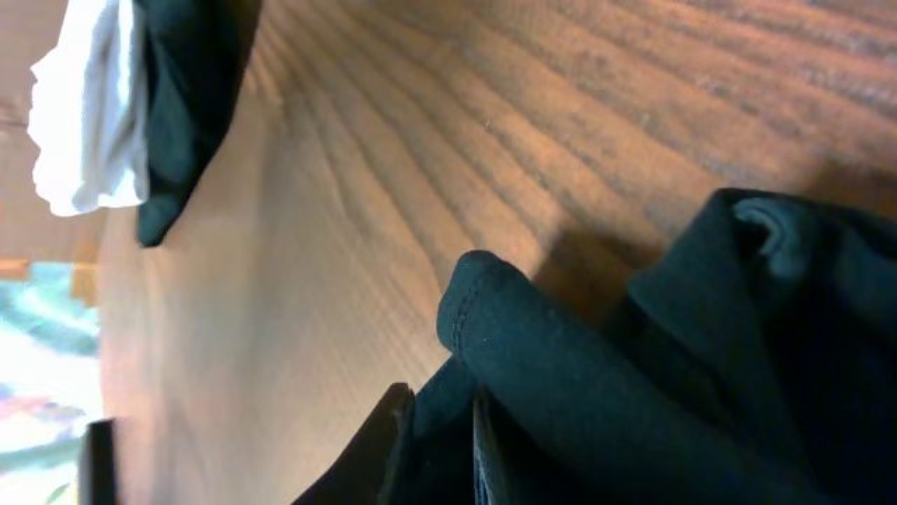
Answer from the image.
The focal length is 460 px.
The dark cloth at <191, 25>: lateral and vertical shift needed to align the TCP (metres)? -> 0.146 meters to the left and 0.081 meters up
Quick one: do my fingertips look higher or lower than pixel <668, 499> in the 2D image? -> higher
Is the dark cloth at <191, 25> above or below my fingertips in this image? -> above
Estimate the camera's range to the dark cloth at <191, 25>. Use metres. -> about 0.257 meters
